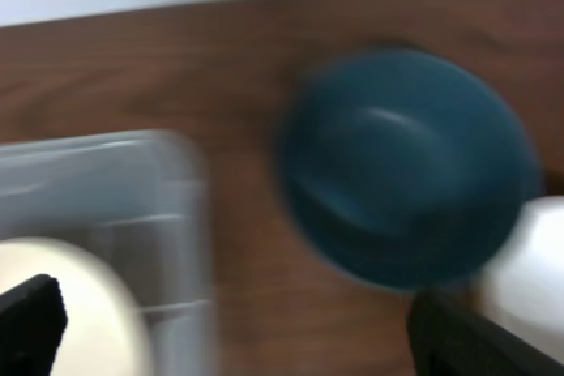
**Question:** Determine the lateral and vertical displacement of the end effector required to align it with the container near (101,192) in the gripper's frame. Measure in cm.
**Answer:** 10.8 cm to the left and 9.8 cm down

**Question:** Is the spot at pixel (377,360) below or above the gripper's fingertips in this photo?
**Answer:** below

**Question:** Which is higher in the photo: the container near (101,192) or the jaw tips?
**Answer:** the container near (101,192)

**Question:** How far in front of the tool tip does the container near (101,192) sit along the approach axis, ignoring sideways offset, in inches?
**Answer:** 9.2 in

